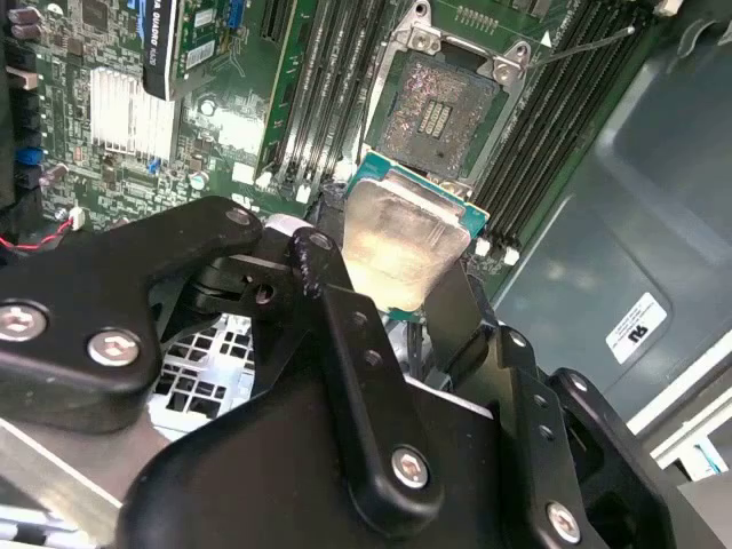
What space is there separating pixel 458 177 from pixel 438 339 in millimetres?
154

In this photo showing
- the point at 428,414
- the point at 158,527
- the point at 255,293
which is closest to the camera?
the point at 158,527

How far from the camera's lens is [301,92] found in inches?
9.53

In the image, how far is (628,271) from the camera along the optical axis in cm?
20.7

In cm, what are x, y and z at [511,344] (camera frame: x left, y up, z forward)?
(-3.8, -1.9, 11.6)

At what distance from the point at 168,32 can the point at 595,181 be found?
0.724 ft

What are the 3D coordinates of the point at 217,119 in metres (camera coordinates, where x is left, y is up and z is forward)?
(0.082, 0.086, 0.255)

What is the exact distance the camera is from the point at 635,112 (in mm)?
237

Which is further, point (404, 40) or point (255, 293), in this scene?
point (404, 40)

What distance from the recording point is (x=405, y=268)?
0.497 feet

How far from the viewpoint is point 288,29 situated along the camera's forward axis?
7.81 inches

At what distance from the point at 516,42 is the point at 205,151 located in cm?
18.0

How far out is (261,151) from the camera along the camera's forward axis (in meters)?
0.23

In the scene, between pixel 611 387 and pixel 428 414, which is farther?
pixel 611 387

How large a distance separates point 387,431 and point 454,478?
0.02 meters

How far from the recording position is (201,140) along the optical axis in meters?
0.26

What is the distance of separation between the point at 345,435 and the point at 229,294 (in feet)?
0.16

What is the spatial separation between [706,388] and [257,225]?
0.16m

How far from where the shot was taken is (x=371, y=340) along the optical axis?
83mm

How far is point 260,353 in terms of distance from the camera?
0.343ft

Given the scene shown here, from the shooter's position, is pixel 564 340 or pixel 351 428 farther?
pixel 564 340

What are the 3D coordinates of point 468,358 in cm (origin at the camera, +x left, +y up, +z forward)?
(-2.8, -2.3, 12.3)

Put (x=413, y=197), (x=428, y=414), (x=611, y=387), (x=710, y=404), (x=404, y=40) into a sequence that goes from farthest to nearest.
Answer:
(x=404, y=40)
(x=611, y=387)
(x=710, y=404)
(x=413, y=197)
(x=428, y=414)
